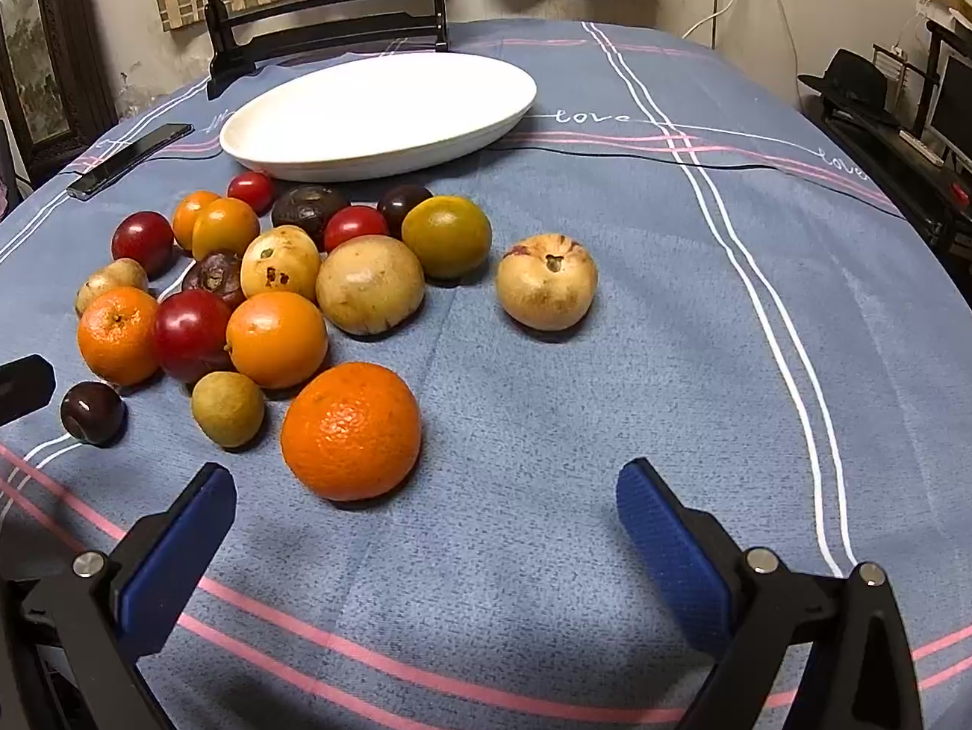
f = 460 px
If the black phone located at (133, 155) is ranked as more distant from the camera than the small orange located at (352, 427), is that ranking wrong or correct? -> correct
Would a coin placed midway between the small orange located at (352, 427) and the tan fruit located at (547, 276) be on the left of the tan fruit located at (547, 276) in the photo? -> yes
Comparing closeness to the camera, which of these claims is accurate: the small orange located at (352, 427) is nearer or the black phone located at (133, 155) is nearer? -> the small orange is nearer
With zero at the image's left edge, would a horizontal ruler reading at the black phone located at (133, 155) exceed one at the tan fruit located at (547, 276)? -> no
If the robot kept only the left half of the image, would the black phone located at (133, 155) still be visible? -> yes
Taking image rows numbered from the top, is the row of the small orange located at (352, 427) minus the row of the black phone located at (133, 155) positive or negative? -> positive
